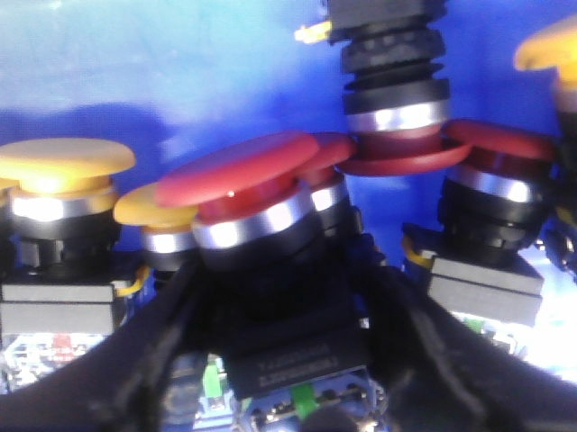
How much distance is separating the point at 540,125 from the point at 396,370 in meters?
0.100

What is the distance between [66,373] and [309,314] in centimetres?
5.0

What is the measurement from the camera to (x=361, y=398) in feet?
0.326

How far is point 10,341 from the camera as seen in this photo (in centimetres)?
13.5

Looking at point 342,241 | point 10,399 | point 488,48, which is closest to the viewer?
point 10,399

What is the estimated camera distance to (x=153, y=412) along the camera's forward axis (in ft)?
0.234

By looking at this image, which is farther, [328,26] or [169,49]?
[169,49]

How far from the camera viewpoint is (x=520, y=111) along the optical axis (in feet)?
0.484

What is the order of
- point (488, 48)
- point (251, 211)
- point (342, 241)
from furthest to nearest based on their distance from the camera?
point (488, 48) > point (342, 241) > point (251, 211)

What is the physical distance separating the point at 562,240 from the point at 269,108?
97 mm

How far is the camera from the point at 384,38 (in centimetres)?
10.9

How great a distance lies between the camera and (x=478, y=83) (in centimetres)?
14.6

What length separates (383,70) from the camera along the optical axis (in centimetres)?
11.3

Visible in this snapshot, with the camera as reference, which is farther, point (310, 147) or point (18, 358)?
point (18, 358)

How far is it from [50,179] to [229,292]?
6.1 centimetres

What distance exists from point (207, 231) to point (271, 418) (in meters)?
0.044

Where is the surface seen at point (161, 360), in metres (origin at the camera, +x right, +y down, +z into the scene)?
(-0.022, 0.028, 0.076)

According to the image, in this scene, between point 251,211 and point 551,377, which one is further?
point 251,211

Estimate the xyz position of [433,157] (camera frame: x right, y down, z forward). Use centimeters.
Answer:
(3.6, -1.0, 11.2)

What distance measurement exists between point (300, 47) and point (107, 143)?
70mm

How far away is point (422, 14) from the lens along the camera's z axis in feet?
0.351

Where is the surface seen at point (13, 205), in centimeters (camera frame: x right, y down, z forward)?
(-7.6, 0.2, 12.4)

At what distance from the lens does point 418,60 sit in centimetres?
11.1
